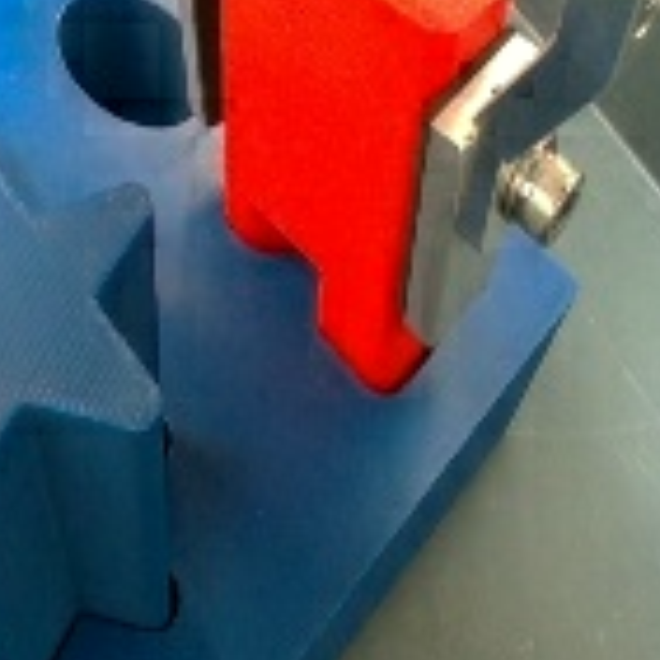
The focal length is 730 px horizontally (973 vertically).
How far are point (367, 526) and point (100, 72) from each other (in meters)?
0.133

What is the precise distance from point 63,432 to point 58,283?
1.5cm

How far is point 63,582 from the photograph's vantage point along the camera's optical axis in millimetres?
108

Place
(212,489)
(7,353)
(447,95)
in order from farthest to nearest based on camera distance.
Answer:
1. (212,489)
2. (447,95)
3. (7,353)

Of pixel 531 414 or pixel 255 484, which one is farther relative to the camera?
pixel 531 414

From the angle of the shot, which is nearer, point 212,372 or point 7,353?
point 7,353

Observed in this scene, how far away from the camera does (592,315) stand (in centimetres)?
23.3

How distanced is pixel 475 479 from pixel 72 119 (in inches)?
4.94

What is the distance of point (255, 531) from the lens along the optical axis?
133 millimetres

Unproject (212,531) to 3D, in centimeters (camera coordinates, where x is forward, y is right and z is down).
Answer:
(13.1, -2.1, 2.7)

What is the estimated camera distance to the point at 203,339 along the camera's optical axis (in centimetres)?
15.3

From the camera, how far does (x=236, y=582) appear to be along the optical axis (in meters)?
0.124

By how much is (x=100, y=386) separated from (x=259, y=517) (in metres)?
0.054

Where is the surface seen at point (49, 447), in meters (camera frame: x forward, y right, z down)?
(0.090, -0.035, 0.011)

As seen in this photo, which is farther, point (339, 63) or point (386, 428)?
point (386, 428)

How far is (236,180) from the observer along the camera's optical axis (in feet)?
0.499

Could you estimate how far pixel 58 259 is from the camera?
0.096m

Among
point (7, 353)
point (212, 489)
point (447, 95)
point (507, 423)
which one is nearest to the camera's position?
point (7, 353)

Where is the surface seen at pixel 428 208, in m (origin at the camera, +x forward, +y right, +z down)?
(0.116, 0.015, -0.014)

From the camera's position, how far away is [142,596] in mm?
111

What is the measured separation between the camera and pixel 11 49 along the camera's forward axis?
0.178 meters

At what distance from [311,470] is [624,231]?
158 millimetres

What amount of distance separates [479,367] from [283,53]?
0.206 ft
